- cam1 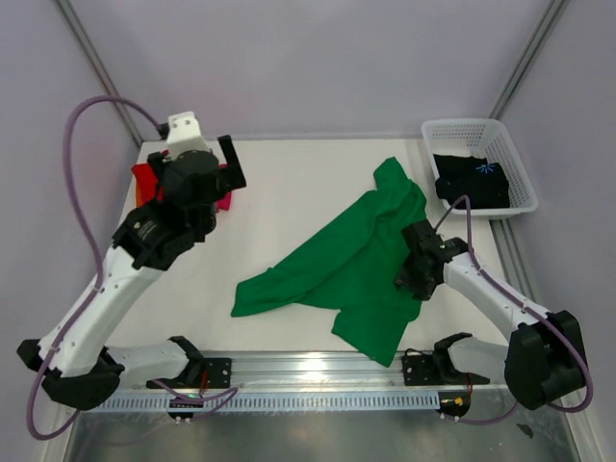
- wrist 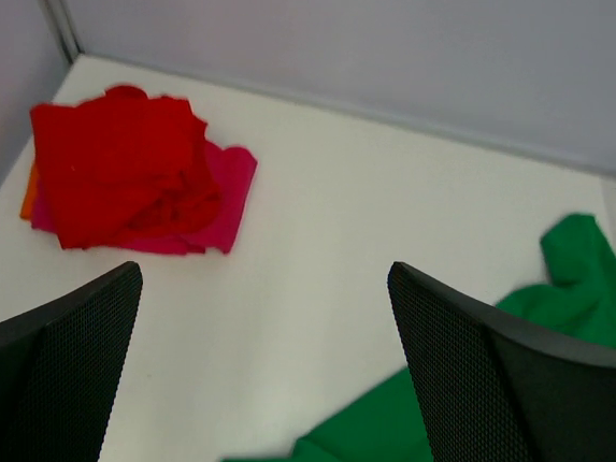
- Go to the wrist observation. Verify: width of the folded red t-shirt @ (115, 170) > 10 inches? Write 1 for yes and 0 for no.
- 0
